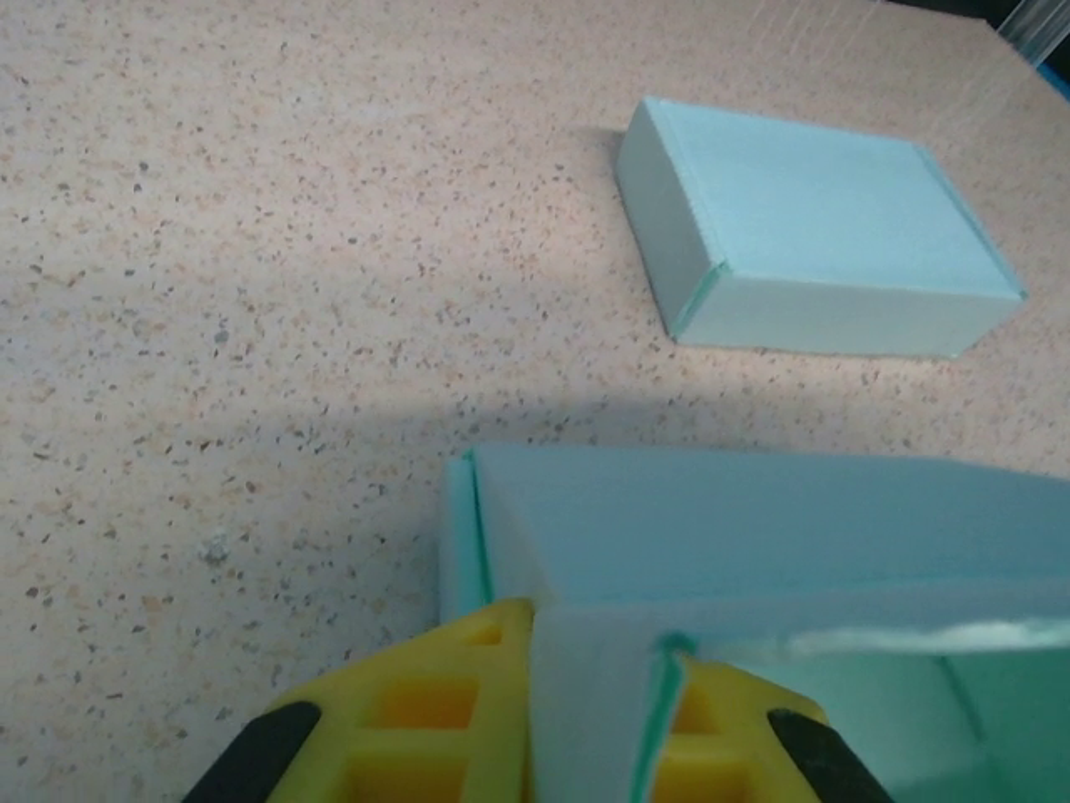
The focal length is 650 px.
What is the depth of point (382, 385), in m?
0.213
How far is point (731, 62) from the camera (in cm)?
41.2
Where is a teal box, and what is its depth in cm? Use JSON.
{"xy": [789, 235], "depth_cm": 24.9}
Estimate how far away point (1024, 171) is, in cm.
43.9
